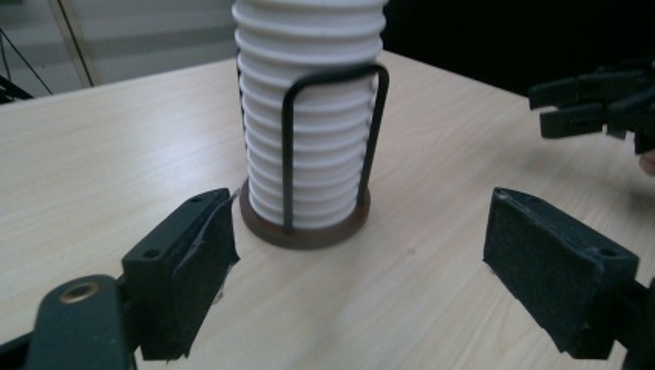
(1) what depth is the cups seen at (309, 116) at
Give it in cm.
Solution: 18.9 cm.
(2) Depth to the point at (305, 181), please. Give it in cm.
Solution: 21.7 cm.
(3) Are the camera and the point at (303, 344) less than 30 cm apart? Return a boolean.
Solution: True
